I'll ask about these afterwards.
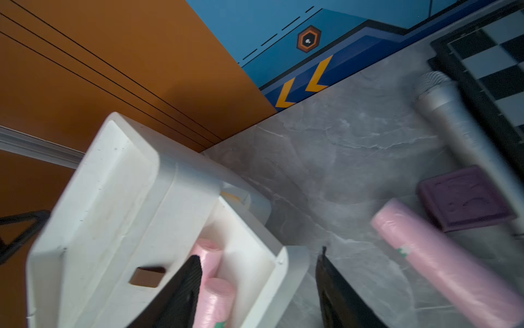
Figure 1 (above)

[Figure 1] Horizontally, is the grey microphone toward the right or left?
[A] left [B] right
[B] right
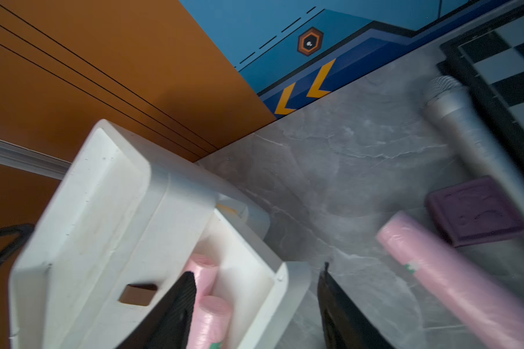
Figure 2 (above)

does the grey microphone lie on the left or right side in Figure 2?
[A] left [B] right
[B] right
